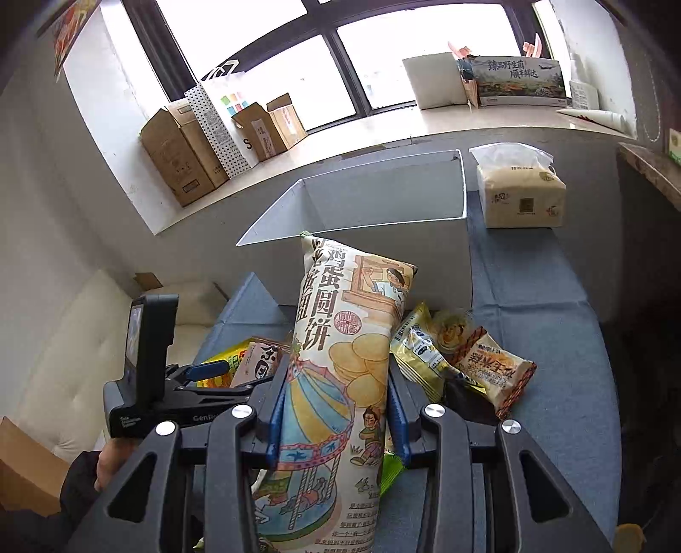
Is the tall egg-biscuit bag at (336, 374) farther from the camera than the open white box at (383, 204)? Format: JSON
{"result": false}
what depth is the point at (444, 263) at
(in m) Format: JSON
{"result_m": 0.234}
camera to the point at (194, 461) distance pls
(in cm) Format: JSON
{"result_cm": 6.1}
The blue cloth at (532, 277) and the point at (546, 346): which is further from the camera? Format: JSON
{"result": "blue cloth at (532, 277)"}
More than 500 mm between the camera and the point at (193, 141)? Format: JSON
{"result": true}
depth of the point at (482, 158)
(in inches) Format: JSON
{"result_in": 11.9}
